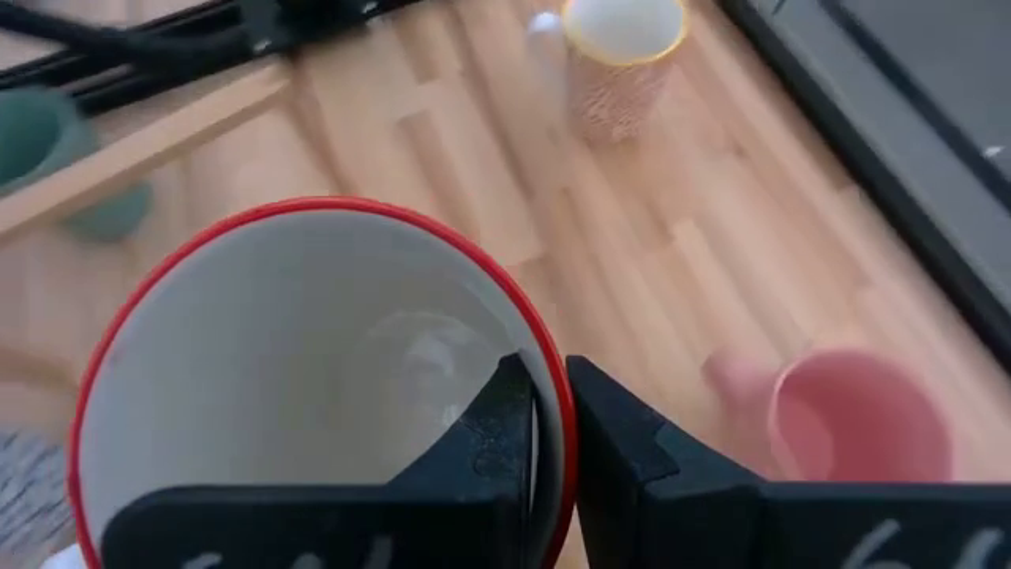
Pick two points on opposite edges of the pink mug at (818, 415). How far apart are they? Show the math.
True size ≈ 12.0 cm
Opposite edges: (729, 415), (939, 415)
Size in pixels = 939 − 729 = 210 px
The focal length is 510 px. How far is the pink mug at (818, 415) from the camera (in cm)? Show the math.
Depth = focal length × true size ÷ size in pixels = 510 × 12.0 ÷ 210 = 29.1 cm
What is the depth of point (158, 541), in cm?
3.5
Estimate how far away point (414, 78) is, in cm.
48.8
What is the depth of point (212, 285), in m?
0.100
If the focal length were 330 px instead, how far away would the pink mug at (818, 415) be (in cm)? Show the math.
Depth = focal length × true size ÷ size in pixels = 330 × 12.0 ÷ 210 = 18.9 cm
